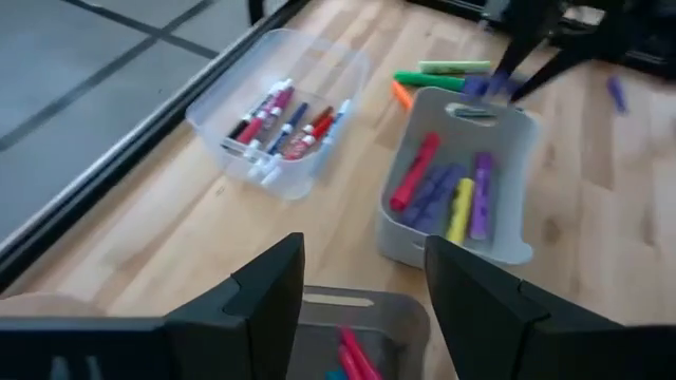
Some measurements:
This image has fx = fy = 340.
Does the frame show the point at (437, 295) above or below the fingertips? below
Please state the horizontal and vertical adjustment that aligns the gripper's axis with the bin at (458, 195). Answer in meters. right 0.126 meters / down 0.082 meters
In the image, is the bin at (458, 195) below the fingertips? no
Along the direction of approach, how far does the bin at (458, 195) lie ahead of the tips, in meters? 0.276 meters
